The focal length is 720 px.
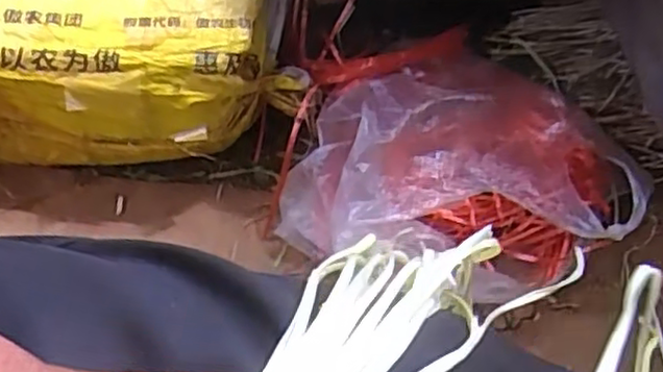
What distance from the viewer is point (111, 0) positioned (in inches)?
27.36

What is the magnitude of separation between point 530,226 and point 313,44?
320mm

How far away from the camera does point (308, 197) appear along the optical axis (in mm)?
736

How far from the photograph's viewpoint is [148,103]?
693 millimetres

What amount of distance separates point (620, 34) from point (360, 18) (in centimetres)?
32.6

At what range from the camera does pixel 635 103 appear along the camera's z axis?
85.9 cm

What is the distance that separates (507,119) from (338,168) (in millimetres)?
227

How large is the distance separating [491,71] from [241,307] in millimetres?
610

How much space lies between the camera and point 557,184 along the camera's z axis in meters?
0.778

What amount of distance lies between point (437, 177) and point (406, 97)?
0.294ft

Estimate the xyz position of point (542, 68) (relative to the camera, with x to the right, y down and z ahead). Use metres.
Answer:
(0.279, -0.156, 0.952)

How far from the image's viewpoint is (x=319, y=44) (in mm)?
836

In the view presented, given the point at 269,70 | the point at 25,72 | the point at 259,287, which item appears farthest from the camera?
the point at 269,70

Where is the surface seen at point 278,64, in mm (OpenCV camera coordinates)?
(-57, -131, 773)

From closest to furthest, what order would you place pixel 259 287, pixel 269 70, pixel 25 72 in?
pixel 259 287 < pixel 25 72 < pixel 269 70

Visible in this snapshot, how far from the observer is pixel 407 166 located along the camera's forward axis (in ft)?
2.352

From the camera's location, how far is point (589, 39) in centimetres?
90.1

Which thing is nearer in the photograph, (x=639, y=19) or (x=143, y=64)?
(x=143, y=64)

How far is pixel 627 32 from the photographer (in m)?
0.858

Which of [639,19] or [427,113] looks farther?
[639,19]

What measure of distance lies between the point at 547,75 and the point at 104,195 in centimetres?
57.7

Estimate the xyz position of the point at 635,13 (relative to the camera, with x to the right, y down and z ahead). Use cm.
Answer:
(35.5, -20.2, 83.8)
